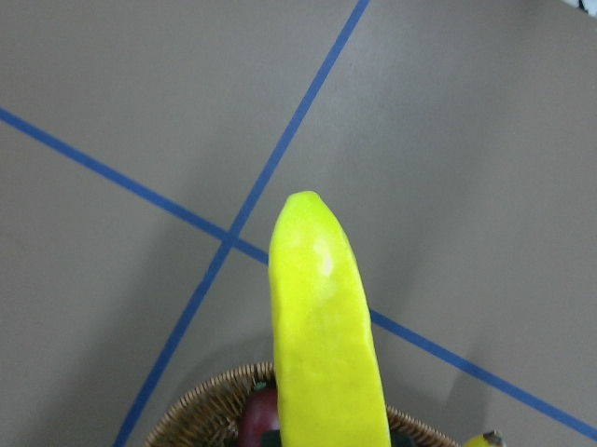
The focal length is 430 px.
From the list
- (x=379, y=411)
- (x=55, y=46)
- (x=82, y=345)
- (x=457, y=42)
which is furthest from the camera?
(x=457, y=42)

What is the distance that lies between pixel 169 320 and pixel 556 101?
448 millimetres

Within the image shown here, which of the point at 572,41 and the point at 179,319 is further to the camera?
the point at 572,41

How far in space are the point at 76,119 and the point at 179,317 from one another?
8.28 inches

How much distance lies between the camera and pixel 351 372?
13.4 centimetres

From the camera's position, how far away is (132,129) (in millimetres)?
408

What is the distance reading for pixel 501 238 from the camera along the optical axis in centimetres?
42.3

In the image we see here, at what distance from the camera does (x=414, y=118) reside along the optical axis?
17.15 inches

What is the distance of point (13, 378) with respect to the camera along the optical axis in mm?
364

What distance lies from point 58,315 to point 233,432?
0.601ft

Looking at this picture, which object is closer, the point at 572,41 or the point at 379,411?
the point at 379,411

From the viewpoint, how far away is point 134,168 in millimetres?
402

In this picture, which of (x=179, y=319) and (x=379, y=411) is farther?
(x=179, y=319)

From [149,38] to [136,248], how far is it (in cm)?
20.8

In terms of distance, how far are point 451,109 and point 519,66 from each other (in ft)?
0.308

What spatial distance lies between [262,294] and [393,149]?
0.191m

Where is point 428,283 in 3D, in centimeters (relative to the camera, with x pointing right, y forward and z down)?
(12.3, 40.9, 5.9)

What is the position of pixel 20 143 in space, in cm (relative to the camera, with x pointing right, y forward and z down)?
(-25.8, 39.7, -7.2)

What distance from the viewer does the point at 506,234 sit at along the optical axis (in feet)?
1.392

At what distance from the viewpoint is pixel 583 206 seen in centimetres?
43.7

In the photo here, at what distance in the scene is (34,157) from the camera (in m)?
0.396

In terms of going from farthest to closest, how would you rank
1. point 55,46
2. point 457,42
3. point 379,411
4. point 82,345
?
point 457,42 → point 55,46 → point 82,345 → point 379,411

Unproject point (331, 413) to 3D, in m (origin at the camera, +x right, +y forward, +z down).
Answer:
(0.010, 0.131, 0.058)
